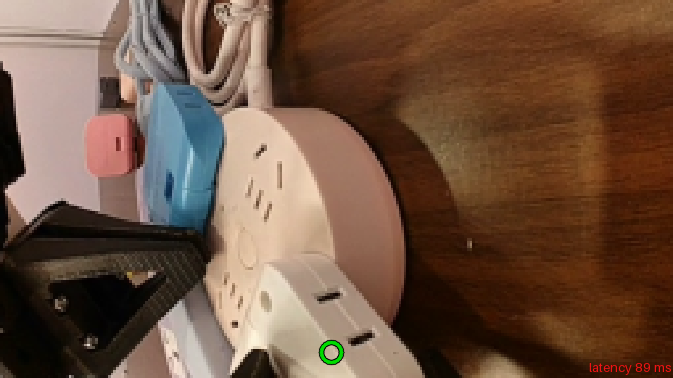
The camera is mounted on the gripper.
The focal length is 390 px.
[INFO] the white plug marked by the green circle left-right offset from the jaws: left by 0.3 centimeters
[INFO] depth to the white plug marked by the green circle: 7.3 centimeters
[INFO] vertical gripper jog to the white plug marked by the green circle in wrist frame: up by 2.2 centimeters
